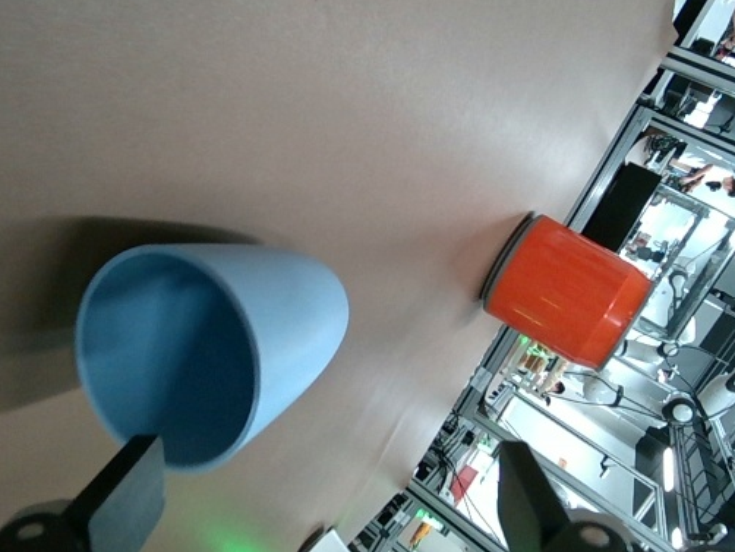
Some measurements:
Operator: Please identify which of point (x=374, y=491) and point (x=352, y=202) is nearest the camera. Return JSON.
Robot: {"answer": "point (x=352, y=202)"}
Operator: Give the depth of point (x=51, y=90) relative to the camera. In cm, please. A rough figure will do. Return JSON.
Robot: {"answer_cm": 15}
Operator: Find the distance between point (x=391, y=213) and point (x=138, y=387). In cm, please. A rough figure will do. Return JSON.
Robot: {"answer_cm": 23}
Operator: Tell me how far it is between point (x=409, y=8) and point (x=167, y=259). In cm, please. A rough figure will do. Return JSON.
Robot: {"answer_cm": 18}
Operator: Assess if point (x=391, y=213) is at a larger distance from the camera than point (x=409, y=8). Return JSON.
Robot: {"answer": true}
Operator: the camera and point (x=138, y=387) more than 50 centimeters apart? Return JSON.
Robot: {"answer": false}
